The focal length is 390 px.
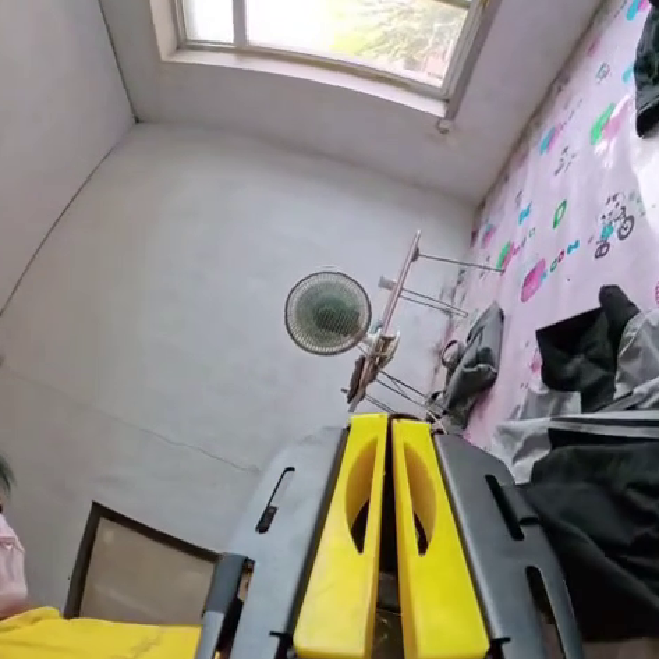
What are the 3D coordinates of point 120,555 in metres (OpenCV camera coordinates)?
(-1.350, 1.294, 1.961)

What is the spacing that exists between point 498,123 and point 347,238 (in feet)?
4.386

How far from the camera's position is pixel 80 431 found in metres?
2.203

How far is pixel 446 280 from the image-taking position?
272.9 centimetres

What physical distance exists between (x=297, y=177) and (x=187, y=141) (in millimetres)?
1109

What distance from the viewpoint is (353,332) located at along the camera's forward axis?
54.48 inches

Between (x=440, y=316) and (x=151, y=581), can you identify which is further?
(x=440, y=316)

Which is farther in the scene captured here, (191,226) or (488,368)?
(191,226)

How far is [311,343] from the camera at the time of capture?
4.597 feet

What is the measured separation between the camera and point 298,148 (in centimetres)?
320.3

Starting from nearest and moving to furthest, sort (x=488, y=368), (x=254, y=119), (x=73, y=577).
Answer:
(x=488, y=368) < (x=73, y=577) < (x=254, y=119)

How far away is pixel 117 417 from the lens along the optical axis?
224.2 cm

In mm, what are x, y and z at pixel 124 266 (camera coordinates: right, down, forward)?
(-1474, -498, 2663)

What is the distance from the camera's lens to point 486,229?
2465mm

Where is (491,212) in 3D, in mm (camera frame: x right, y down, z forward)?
(1076, -845, 2517)

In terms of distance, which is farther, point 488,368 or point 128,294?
point 128,294

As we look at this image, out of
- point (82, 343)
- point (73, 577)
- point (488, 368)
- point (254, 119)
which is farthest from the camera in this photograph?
point (254, 119)

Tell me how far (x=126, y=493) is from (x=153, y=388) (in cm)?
66.9

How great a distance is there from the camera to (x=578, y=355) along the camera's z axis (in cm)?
67.3

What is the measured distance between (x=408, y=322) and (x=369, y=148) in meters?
1.484

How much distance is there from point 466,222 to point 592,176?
1.996 metres

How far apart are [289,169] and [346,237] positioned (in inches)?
32.44

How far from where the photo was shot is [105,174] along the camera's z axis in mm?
3081
